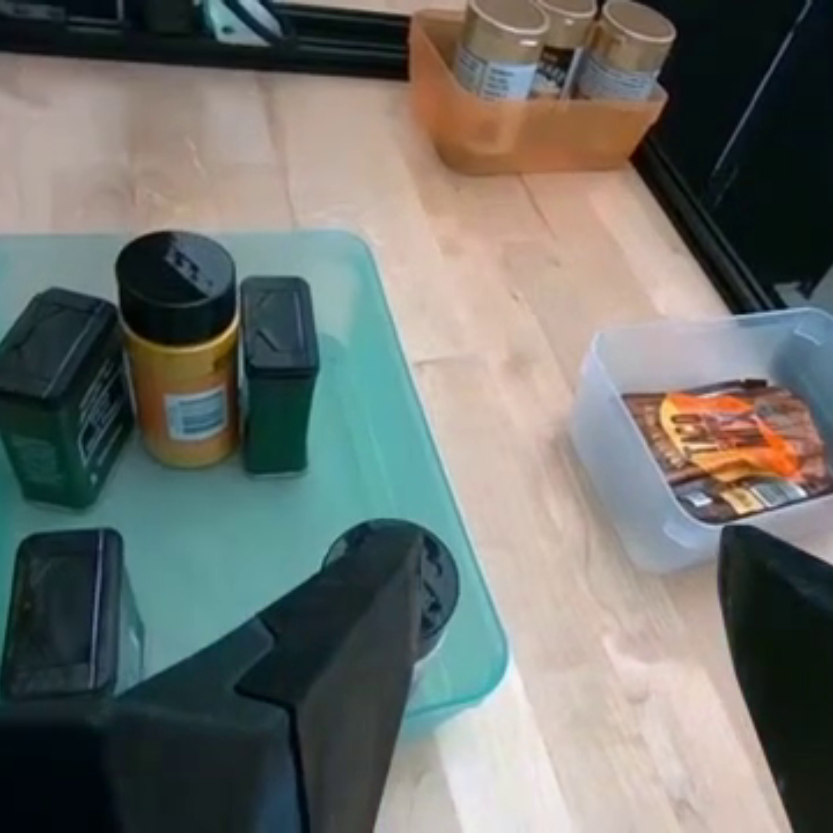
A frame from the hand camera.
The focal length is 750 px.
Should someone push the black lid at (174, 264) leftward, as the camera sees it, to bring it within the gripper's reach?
no
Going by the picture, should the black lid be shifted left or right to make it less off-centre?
right
